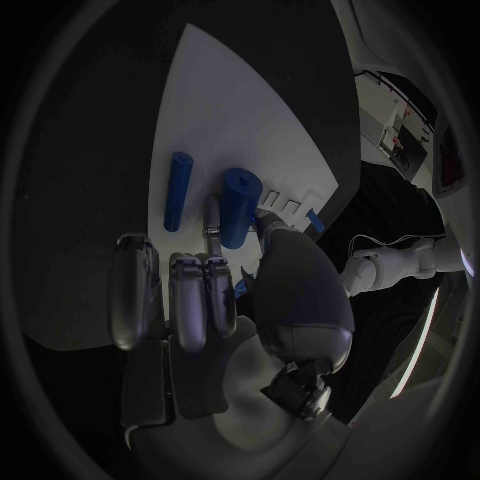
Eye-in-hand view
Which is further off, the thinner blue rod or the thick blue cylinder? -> From the camera's viewpoint, the farther of the thinner blue rod and the thick blue cylinder is the thick blue cylinder.
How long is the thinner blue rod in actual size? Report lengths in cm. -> The overall length of the thinner blue rod works out to 5.0cm.
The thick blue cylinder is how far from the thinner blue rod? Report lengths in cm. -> distance from the thinner blue rod to the thick blue cylinder is roughly 4.7cm
